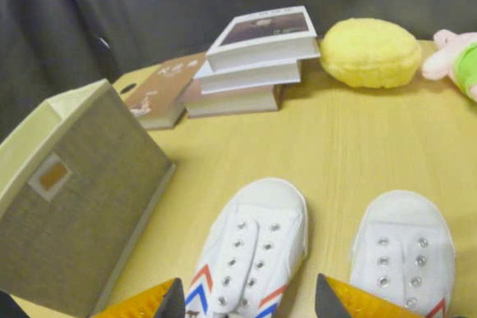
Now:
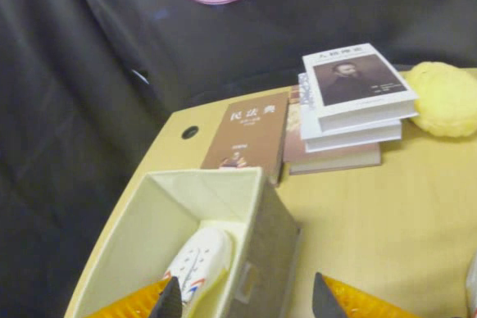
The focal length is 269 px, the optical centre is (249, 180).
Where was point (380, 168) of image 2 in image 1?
[276, 114]
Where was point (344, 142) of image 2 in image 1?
[237, 84]
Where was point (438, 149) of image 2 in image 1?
[353, 100]
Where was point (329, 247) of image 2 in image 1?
[195, 187]
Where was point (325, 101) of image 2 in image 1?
[222, 43]
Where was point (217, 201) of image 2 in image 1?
hidden
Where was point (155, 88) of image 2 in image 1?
[114, 52]
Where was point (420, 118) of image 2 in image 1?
[326, 62]
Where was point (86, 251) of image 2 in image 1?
hidden
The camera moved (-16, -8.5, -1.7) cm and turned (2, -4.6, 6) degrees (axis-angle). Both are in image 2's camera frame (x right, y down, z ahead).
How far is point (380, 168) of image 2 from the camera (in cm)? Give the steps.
Match in image 1: (276, 114)
Lens distortion: too large to triangulate
Estimated depth ~ 41.9 cm
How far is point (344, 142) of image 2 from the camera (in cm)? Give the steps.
Match in image 1: (237, 84)
Lens distortion: too large to triangulate
Estimated depth ~ 42.0 cm
